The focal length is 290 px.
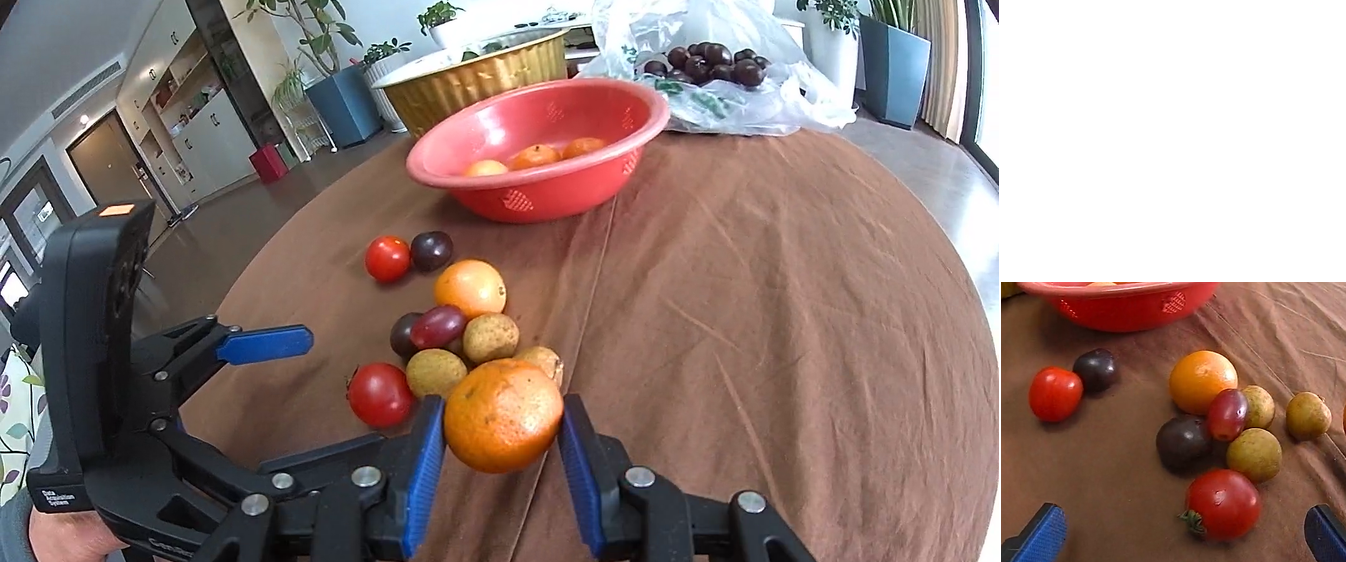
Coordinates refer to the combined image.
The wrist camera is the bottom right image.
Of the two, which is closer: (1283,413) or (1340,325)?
(1283,413)

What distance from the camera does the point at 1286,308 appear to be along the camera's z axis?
0.827 ft

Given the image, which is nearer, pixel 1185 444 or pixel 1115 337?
pixel 1185 444

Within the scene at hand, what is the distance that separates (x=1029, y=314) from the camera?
0.808 feet

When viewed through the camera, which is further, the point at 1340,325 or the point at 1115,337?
the point at 1340,325

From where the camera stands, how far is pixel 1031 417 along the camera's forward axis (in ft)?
0.553

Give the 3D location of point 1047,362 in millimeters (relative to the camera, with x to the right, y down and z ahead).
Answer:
(-94, -44, 200)

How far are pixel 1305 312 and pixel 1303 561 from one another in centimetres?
22.9

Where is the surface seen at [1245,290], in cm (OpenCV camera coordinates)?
(7.2, -13.5, 27.0)

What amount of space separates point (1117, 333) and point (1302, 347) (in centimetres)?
14.8

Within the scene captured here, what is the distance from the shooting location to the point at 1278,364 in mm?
200

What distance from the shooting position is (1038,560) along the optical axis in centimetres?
8.5

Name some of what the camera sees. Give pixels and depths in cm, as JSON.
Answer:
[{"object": "red grape", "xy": [1228, 414], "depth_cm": 13.2}, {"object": "red tomato", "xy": [1224, 503], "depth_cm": 11.1}]

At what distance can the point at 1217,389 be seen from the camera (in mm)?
145

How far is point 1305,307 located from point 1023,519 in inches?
11.62

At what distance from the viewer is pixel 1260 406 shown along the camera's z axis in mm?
147

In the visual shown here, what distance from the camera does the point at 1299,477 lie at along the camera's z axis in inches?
5.69
